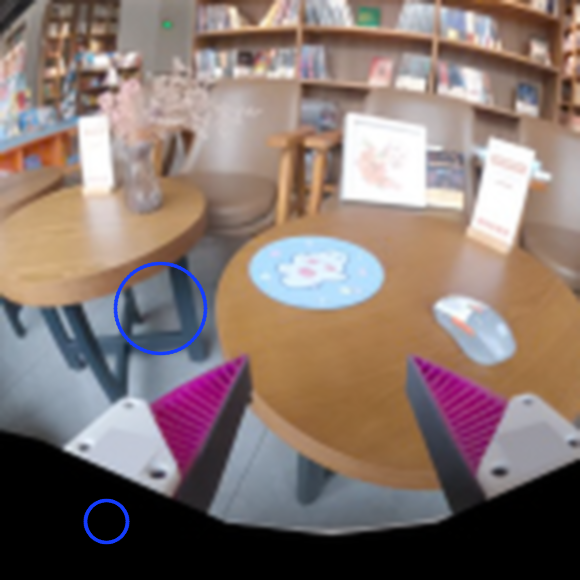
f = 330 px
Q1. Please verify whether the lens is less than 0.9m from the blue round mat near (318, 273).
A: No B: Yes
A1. B

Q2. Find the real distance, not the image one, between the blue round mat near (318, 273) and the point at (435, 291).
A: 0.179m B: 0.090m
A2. A

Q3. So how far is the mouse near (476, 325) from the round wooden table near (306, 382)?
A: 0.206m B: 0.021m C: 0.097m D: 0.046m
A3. A

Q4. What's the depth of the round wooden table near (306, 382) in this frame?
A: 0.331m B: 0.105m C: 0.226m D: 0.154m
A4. A

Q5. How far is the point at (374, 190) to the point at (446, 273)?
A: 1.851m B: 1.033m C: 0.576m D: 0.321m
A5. C

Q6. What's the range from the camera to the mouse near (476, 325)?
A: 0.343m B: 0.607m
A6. A

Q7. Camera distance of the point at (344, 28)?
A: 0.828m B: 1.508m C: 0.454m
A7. B

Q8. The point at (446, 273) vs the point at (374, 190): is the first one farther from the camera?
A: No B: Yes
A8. A

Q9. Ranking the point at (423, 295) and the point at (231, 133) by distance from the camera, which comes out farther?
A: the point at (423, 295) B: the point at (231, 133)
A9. B

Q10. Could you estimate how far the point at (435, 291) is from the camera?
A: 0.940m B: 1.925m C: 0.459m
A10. C

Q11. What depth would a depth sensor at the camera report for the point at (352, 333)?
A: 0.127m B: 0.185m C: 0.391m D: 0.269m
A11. C

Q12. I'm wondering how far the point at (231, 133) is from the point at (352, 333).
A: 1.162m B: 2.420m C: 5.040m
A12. A

